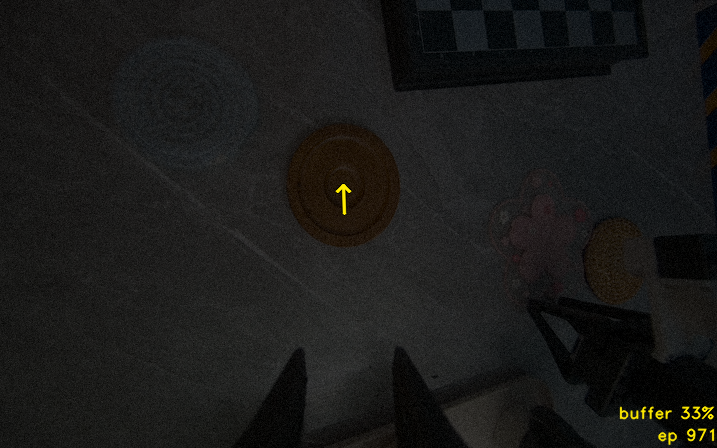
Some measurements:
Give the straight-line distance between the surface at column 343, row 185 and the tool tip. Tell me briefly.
Around 17.1 cm, I'd say.
